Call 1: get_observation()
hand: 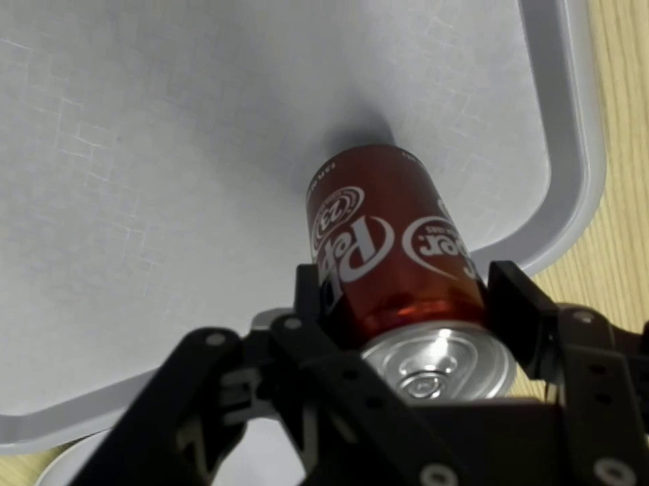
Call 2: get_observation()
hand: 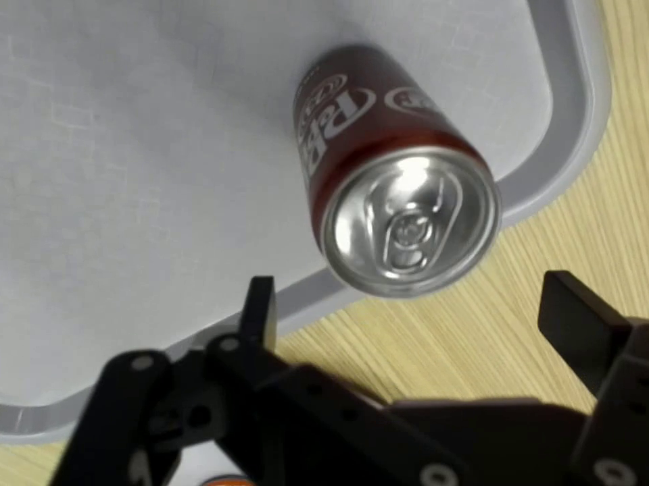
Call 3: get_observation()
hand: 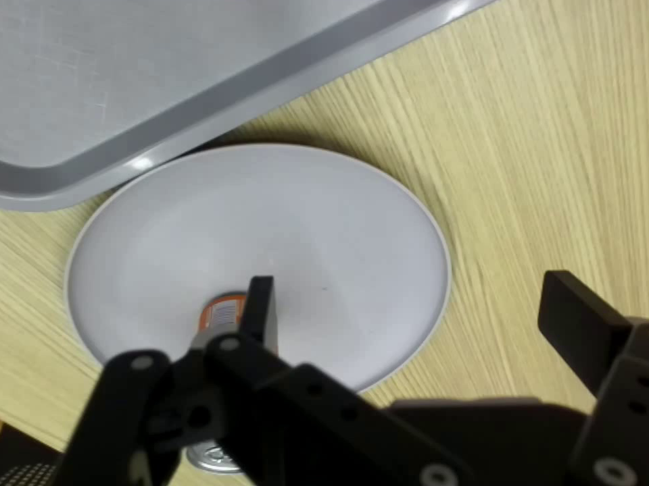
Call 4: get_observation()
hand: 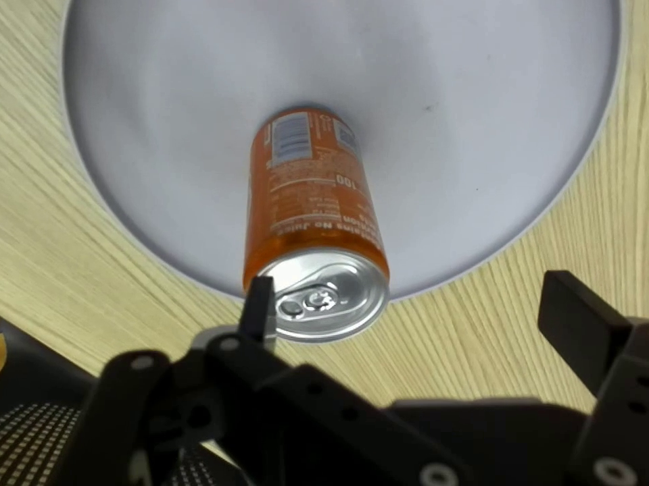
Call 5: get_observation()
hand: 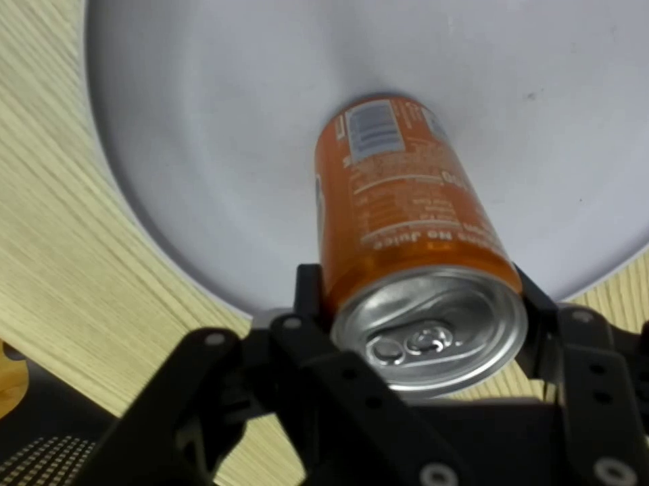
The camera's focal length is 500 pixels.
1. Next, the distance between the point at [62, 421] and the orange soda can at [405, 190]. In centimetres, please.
73.7
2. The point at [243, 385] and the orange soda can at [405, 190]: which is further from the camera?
orange soda can at [405, 190]
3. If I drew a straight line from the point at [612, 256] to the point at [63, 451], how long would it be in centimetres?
70.7
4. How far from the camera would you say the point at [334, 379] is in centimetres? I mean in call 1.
9.6
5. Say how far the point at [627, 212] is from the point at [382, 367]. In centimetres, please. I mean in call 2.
17.8
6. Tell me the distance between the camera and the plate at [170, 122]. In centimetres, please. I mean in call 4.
24.2
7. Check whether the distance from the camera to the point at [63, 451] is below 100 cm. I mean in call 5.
Yes
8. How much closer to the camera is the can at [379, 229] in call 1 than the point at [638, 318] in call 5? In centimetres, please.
14.2
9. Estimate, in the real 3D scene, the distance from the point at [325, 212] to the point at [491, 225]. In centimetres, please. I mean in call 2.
4.9
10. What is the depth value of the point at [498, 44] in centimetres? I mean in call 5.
19.1
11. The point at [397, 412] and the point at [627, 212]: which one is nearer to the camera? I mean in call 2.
point at [397, 412]
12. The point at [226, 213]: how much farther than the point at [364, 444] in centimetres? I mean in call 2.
17.7
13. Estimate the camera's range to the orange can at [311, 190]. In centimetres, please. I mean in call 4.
19.0
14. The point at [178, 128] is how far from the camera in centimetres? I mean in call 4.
24.5
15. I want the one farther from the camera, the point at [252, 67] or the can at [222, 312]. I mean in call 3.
can at [222, 312]
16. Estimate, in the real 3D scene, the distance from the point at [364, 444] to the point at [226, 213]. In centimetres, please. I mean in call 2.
19.2
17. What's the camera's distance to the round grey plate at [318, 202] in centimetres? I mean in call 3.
31.4
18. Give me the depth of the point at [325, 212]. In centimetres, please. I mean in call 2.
14.3
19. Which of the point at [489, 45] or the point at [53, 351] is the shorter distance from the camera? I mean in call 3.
point at [489, 45]
